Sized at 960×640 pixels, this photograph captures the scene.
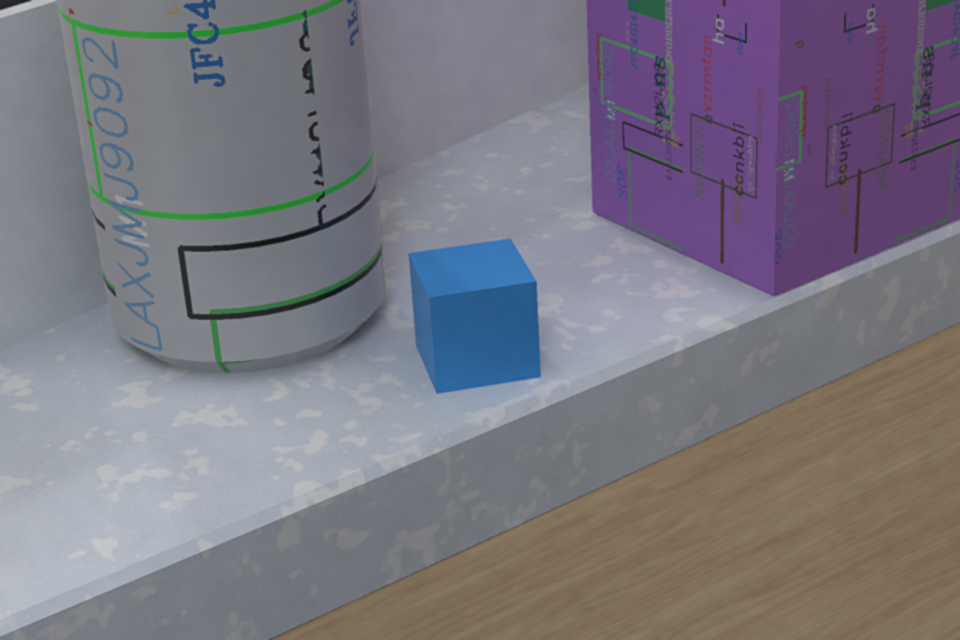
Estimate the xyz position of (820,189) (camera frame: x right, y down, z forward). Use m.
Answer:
(0.078, -0.030, 0.404)

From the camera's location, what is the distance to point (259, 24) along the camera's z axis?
351mm

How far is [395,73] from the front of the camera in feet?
1.571

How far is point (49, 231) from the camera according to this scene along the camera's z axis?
1.335 feet

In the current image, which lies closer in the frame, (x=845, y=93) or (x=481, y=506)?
(x=481, y=506)

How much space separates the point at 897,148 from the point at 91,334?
19.4cm

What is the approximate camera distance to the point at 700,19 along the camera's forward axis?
0.398 metres

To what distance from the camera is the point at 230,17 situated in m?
0.348

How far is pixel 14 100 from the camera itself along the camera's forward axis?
390mm

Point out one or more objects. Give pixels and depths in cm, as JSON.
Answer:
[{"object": "block", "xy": [475, 315], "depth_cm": 37.0}]

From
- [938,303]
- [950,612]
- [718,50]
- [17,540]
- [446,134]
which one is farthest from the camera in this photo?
[950,612]

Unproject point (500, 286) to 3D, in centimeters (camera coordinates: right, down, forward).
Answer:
(0.4, -0.7, 36.9)

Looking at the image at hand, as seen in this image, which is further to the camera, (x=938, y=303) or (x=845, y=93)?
(x=938, y=303)

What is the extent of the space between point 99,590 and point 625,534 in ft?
5.118

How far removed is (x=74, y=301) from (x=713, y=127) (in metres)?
0.156

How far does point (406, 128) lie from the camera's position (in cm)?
48.8

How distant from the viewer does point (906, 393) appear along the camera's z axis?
2084mm

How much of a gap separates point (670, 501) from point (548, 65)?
1.418 m
